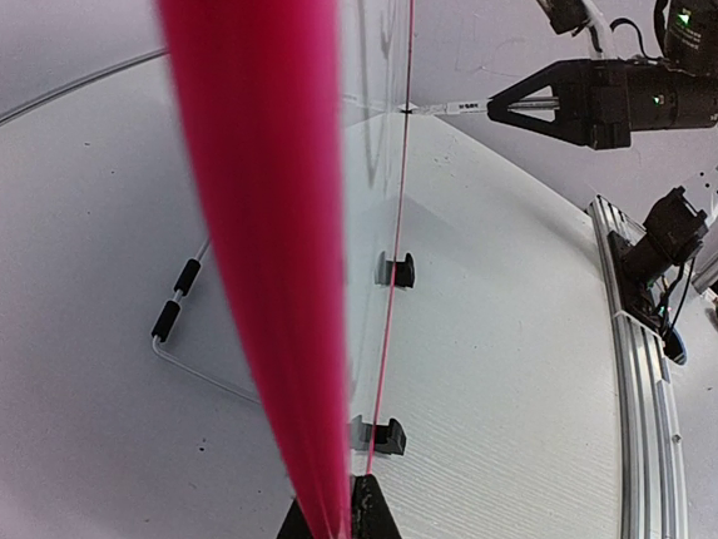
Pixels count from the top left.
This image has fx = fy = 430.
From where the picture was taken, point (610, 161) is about 65 centimetres away.
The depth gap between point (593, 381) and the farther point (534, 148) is 30 centimetres.
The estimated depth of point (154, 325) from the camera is 26 centimetres.
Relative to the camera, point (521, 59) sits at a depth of 61 centimetres.
